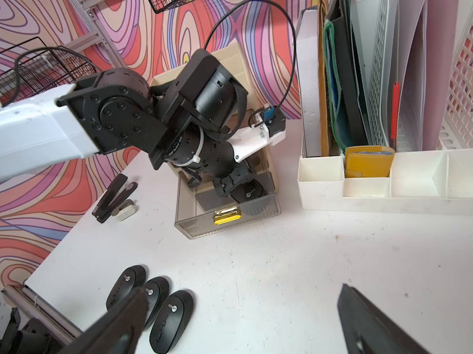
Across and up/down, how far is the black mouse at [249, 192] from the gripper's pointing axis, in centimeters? right 0.3, down 10.2
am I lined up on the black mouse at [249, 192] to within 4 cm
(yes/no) No.
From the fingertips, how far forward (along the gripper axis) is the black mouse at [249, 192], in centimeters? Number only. 27.6
